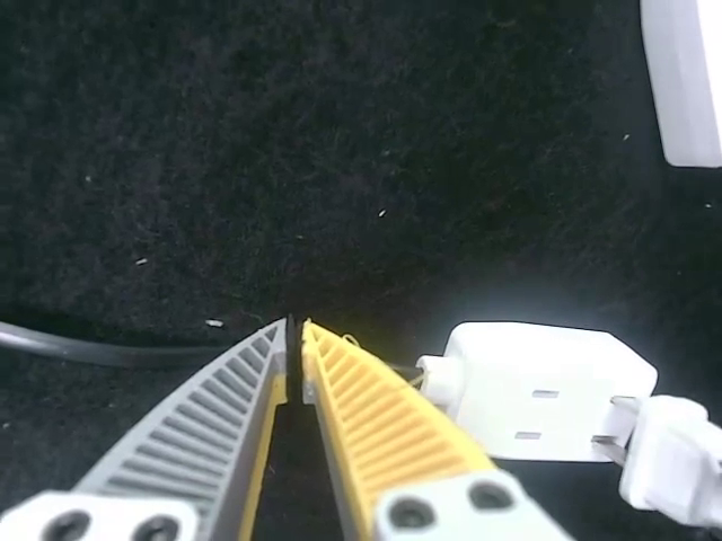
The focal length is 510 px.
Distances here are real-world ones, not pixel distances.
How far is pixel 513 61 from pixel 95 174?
0.092 meters

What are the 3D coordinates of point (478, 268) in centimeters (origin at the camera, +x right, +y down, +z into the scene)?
(3.2, 0.1, 12.4)

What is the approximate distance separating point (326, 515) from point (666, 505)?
3.04 inches

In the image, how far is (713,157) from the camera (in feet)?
0.373

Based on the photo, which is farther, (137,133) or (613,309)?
(613,309)

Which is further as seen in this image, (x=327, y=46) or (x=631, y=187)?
(x=631, y=187)

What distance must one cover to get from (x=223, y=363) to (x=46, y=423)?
4.4cm

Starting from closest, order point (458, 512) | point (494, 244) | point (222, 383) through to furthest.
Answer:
point (458, 512) → point (222, 383) → point (494, 244)

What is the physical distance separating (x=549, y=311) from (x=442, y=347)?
29 mm

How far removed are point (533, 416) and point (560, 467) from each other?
0.036 metres

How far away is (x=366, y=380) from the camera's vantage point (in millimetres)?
101

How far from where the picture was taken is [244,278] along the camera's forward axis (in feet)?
0.372

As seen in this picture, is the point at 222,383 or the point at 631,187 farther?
the point at 631,187

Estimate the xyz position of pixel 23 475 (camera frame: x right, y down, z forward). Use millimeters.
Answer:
(-72, 47, 114)

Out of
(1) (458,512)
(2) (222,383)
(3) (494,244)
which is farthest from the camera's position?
(3) (494,244)

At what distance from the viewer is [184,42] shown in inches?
3.95

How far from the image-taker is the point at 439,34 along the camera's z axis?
4.32 inches

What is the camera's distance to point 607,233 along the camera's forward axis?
0.422 ft

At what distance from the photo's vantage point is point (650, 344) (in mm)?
139

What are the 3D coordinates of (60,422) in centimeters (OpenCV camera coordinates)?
(-6.3, 3.5, 11.3)

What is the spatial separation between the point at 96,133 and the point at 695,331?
156 millimetres

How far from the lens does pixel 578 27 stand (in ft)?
0.379

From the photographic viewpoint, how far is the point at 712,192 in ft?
0.433
